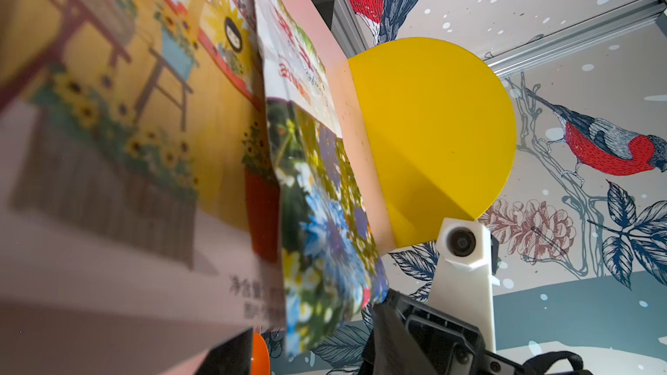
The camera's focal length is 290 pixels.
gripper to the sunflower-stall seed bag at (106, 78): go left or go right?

The answer is left.

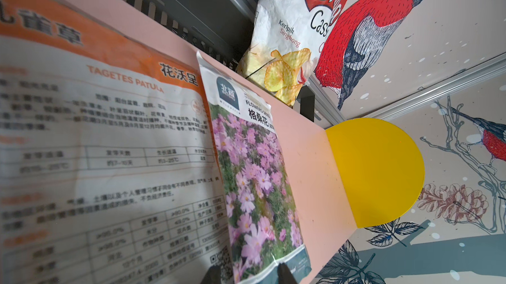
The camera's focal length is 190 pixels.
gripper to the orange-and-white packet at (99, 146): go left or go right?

The answer is left.

